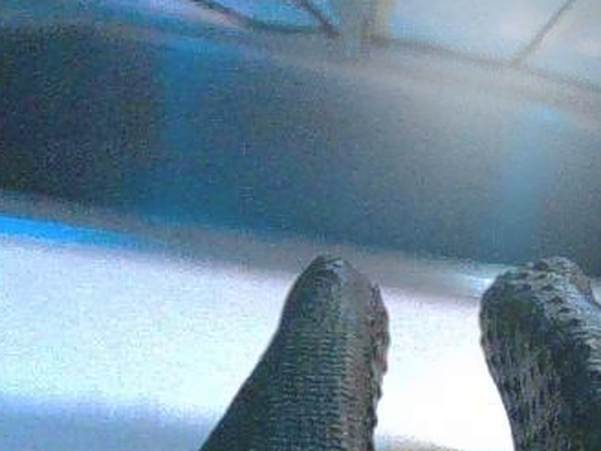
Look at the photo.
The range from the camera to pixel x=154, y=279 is 176 mm.
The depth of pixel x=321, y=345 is 76 mm.
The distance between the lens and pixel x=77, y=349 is 149 mm.
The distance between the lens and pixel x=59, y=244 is 184 mm.
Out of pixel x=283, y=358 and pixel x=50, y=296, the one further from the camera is pixel x=50, y=296.
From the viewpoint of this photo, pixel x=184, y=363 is 150 mm away.
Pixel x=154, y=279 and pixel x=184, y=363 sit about 32 mm from each other.
